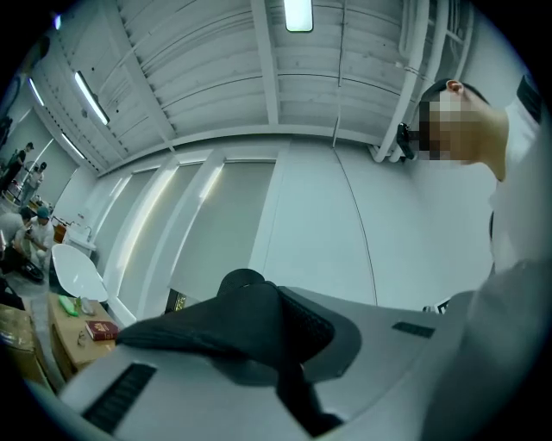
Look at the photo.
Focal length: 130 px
Distance of the surface at (210, 185) from the lens?
A: 42.7 centimetres
B: 144.7 centimetres
C: 96.3 centimetres
D: 64.1 centimetres
B

Need depth of the surface at (320, 270) from the camera.
A: 22.6 centimetres
B: 135.2 centimetres
C: 74.5 centimetres
D: 41.0 centimetres
C

What is the range offset of the surface at (166, 141) behind the surface at (367, 235)?
A: 73.9 centimetres
B: 134.0 centimetres
A

Camera distance of the surface at (235, 177)?
A: 147.2 centimetres
B: 244.6 centimetres
C: 406.7 centimetres
A

What is the distance between the surface at (210, 185) and the surface at (166, 141), measured point to point?
A: 89.1 centimetres
B: 197.8 centimetres
C: 132.7 centimetres
C

Depth reading at the surface at (351, 129)?
A: 223.4 centimetres
B: 58.0 centimetres
C: 113.8 centimetres
C

